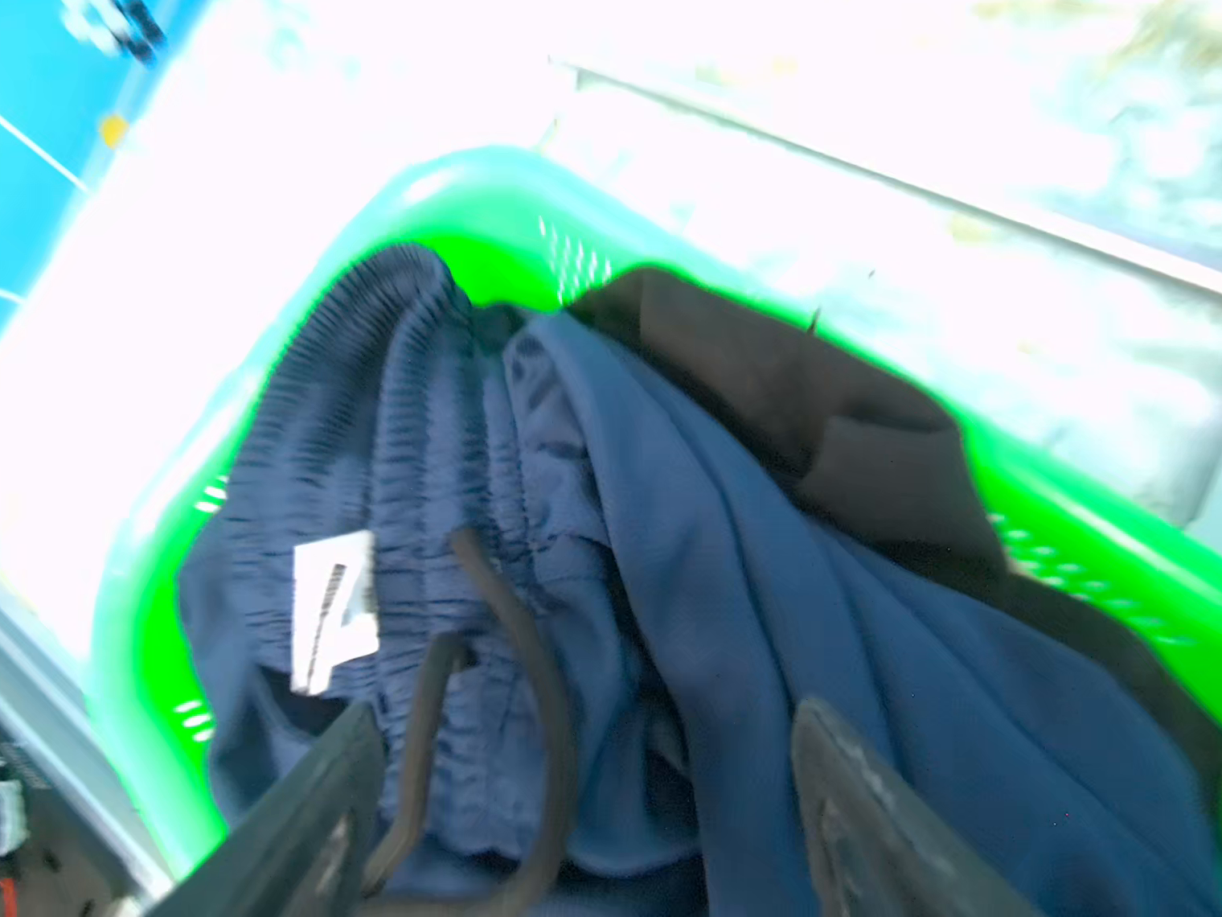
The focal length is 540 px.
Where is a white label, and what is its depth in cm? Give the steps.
Pixel: (337, 611)
Opposite edges: (292, 612), (376, 613)
Size in the image = √((376 − 292)² + (613 − 612)²) = 84 px
Real size ≈ 2.3 cm
Distance = focal length × real size ÷ size in the image = 540 × 2.3 ÷ 84 = 14.8 cm
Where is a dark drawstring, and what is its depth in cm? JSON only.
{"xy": [546, 703], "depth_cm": 11.7}
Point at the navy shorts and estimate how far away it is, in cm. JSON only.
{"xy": [813, 579], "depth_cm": 12.4}
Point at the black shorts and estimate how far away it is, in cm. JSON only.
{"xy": [813, 403], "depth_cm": 15.6}
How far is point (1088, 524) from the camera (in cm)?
14.8
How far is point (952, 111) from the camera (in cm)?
28.6
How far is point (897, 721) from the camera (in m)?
0.112
